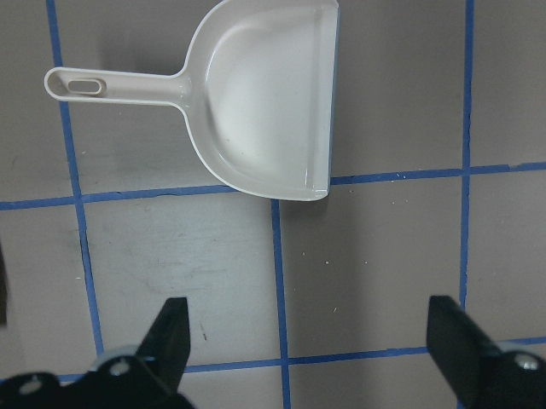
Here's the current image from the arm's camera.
I'm wondering whether the dustpan handle is less wide than 6 centimeters. yes
Depth estimate for the dustpan handle, please. 38.5 centimeters
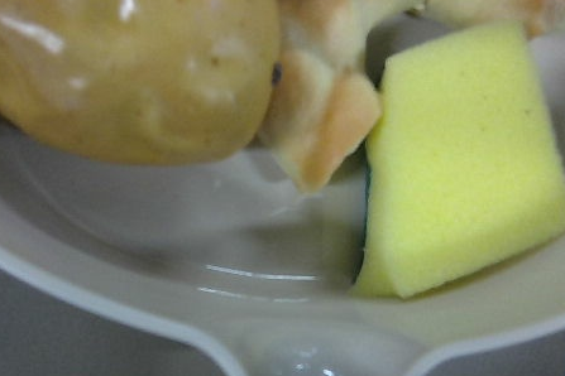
I'm wondering whether the sponge is less wide than 3.3 centimeters. no
Depth estimate for the sponge, please. 16.2 centimeters
